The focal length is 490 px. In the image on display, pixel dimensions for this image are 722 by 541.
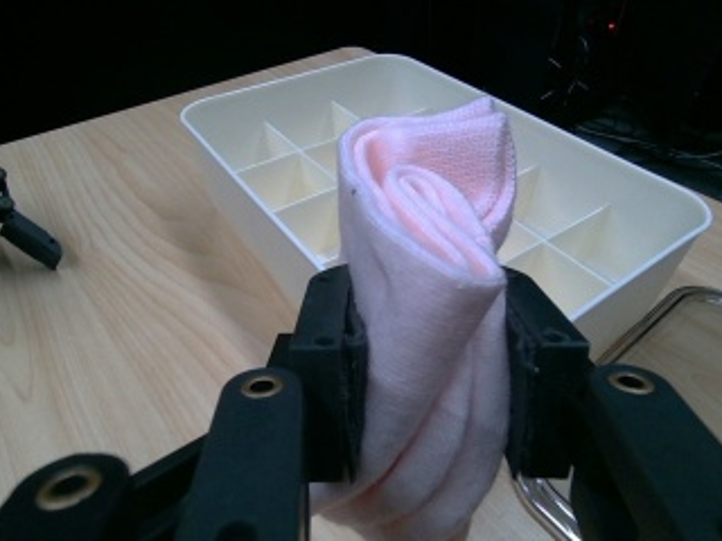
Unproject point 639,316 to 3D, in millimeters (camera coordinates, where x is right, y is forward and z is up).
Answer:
(162, 279, -27)

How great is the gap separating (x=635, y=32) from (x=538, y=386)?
203.0 cm

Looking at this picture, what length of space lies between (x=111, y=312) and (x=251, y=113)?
179 millimetres

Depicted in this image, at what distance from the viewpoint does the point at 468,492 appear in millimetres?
84

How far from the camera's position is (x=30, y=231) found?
323 mm

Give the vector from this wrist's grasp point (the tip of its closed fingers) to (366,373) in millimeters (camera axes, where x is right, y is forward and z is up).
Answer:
(-11, -33, -10)

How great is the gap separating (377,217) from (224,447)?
1.53 inches

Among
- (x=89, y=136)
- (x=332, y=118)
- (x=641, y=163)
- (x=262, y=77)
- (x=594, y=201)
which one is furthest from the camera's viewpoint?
(x=641, y=163)

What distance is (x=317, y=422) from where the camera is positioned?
72 mm

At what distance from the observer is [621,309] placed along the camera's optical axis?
0.239 metres

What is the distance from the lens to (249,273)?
0.334 meters

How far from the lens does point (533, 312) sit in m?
0.080

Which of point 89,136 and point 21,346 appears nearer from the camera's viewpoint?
point 21,346

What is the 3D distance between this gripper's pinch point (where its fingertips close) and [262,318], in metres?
0.207

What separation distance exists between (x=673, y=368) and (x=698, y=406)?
0.97 inches

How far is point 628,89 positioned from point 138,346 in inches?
77.84

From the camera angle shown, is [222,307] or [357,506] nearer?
[357,506]

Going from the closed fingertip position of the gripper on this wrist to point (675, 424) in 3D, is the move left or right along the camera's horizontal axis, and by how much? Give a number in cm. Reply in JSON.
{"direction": "right", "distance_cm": 2.5}

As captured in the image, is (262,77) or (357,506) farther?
(262,77)

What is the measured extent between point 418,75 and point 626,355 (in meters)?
0.270

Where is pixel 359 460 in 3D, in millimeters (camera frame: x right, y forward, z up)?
(0, 80, -31)

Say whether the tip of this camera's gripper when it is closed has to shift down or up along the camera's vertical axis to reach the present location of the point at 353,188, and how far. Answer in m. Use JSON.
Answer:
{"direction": "up", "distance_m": 0.020}

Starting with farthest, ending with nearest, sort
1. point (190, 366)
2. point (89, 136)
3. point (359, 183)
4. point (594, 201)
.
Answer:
point (89, 136)
point (594, 201)
point (190, 366)
point (359, 183)

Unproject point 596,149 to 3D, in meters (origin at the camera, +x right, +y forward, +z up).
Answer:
(0.145, 0.296, 0.074)

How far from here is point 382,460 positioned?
8.0 centimetres

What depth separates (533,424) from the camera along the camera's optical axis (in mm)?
74

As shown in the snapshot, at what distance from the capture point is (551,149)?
324mm
